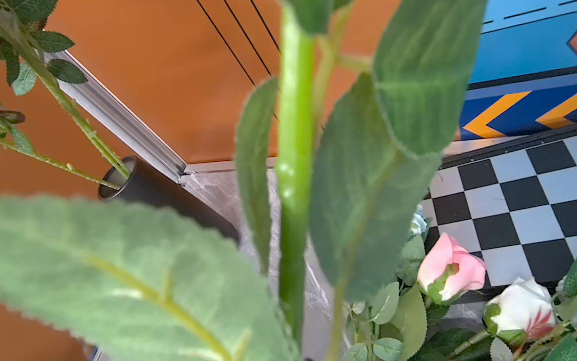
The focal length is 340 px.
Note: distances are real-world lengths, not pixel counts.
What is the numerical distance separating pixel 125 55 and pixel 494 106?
22.38 inches

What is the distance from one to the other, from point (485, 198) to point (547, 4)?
186 millimetres

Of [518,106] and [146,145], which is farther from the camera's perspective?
[146,145]

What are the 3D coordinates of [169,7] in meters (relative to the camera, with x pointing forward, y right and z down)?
(0.465, -0.163, -0.219)

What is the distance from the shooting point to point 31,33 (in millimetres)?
258

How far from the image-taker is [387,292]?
31.8 centimetres

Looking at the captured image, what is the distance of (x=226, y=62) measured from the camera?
517 mm

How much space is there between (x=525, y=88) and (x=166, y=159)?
684 mm

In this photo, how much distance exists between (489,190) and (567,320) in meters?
0.14

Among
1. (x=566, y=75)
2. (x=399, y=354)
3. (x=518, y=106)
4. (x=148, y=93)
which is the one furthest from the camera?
(x=148, y=93)

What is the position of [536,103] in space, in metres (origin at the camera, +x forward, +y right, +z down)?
(0.420, 0.305, -0.088)

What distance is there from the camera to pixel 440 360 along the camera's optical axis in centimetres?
30.9

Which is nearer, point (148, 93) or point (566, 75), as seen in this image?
point (566, 75)

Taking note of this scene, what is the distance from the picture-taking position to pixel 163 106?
0.66m

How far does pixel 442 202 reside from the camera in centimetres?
40.0

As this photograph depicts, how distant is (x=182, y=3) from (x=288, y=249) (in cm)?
46.7

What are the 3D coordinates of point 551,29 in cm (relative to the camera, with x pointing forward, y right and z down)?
(34.9, 26.9, -14.3)

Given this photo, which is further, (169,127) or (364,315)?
(169,127)

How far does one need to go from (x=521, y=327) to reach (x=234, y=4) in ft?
1.47

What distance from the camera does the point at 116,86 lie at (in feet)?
2.13

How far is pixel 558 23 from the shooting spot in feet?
1.13

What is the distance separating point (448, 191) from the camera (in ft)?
1.33

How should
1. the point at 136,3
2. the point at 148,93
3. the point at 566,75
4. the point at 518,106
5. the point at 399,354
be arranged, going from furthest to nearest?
the point at 148,93 → the point at 136,3 → the point at 518,106 → the point at 566,75 → the point at 399,354
